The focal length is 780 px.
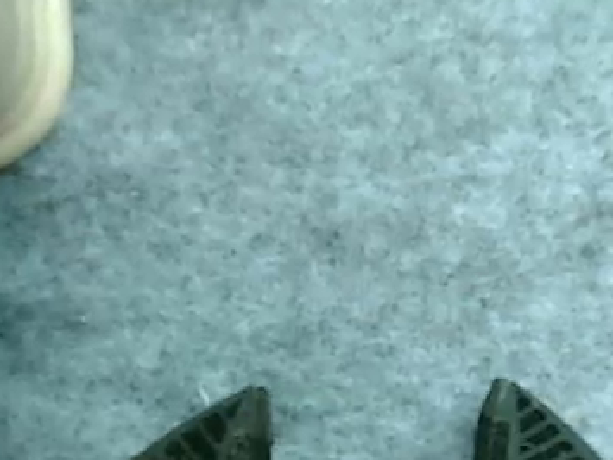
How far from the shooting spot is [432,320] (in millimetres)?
136

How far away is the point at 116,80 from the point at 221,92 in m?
0.018

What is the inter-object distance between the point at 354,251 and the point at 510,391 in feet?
0.116

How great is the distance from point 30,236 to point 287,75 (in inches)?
2.06

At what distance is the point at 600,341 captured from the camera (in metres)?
0.137

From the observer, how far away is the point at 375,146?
13.8 cm

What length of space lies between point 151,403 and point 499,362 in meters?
0.061

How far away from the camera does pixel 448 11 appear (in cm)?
14.0

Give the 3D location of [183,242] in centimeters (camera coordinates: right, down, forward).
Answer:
(-2.1, 0.2, 13.6)

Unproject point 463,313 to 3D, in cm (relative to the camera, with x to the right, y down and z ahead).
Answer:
(2.8, 1.5, 13.6)

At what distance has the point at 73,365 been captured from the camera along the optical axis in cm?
13.4

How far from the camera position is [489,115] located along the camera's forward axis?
138mm

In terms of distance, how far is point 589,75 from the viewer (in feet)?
0.458

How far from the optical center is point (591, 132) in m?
0.139

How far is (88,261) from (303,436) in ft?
0.156

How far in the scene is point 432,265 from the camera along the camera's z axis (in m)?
0.137

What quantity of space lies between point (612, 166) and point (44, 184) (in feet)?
0.328

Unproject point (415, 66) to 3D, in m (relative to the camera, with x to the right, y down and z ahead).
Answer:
(0.019, -0.029, 0.139)
